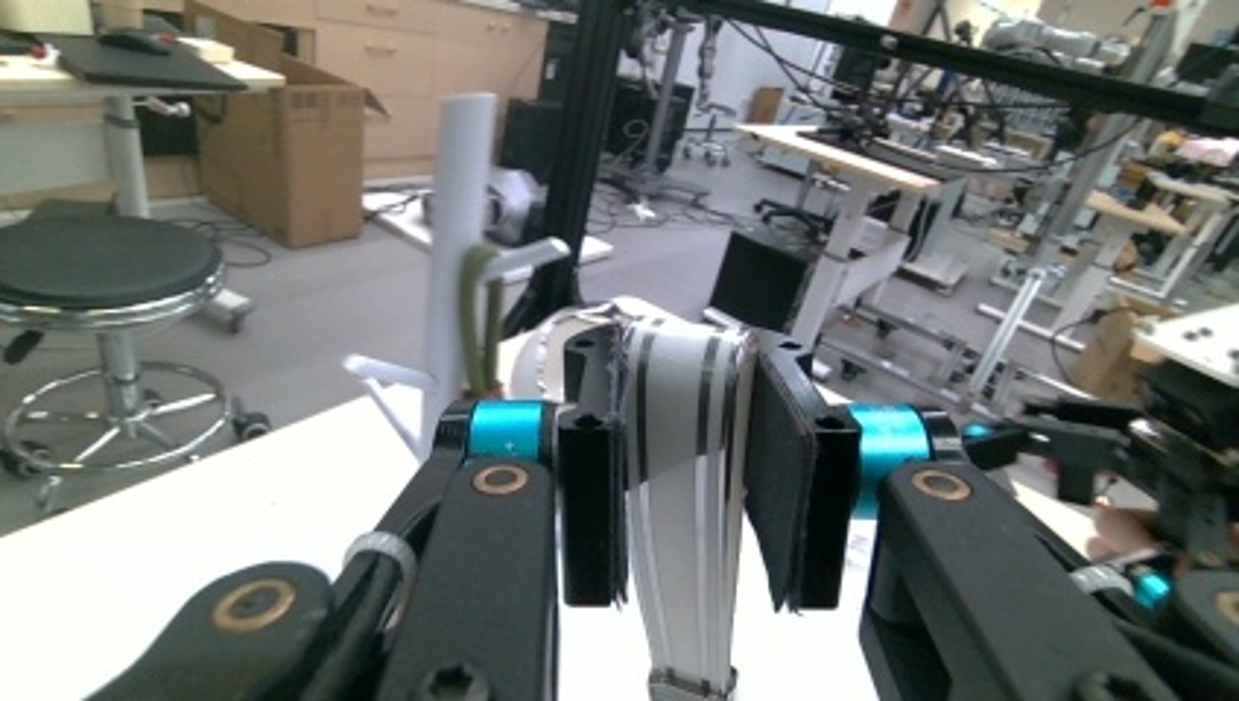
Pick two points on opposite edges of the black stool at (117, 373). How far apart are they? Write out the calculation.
Physical size: about 42.7 cm
Endpoints: (114, 218), (120, 470)
Apparent size = sqrt((120 - 114)^2 + (470 - 218)^2) = 252 px
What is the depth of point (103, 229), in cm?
99.4
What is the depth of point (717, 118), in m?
5.022
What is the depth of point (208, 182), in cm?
221.6
